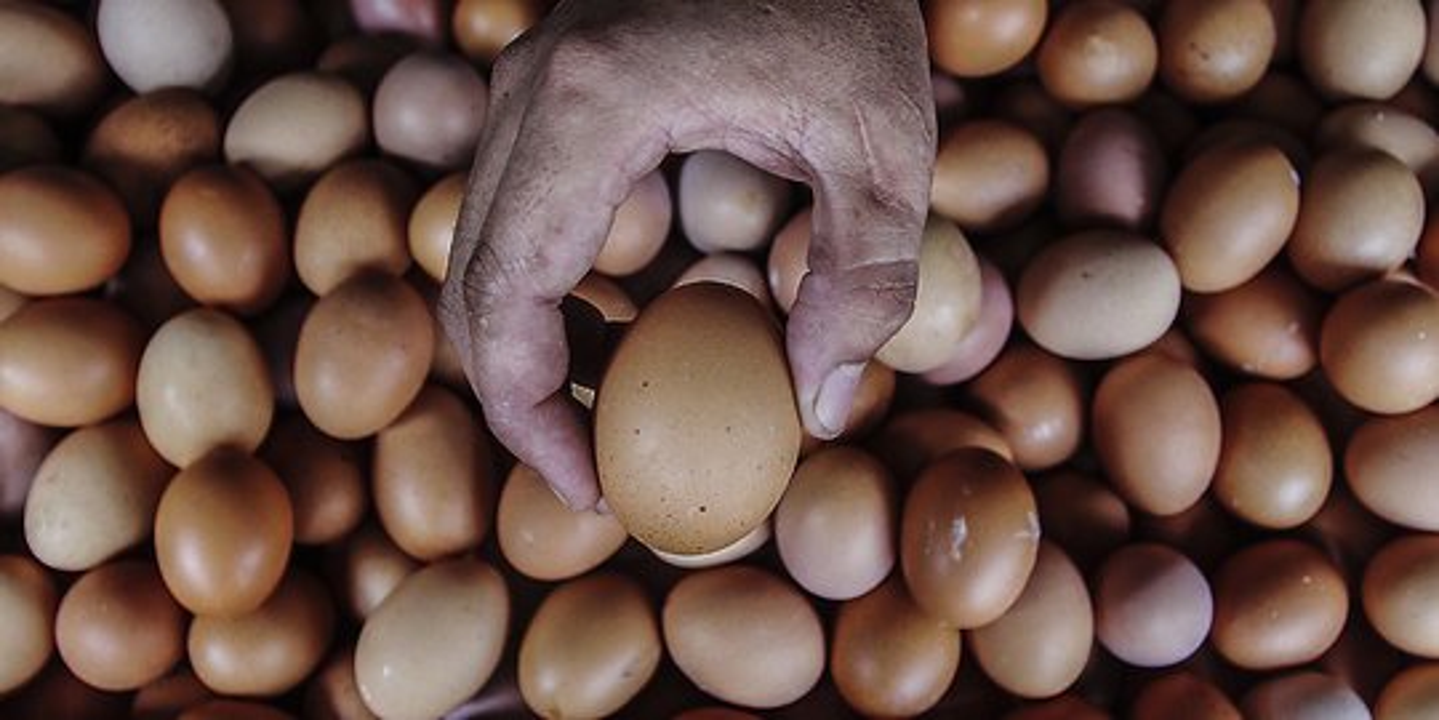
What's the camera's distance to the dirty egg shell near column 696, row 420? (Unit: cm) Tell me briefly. That's 39 cm.
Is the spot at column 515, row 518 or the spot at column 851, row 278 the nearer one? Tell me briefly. I'd say the spot at column 851, row 278.
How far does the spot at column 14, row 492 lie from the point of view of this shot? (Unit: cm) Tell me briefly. About 50 cm from the camera.
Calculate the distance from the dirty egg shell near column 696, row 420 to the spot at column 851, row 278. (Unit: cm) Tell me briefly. They're about 4 cm apart.
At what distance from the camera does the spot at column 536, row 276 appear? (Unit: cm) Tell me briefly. Maybe 38 cm.
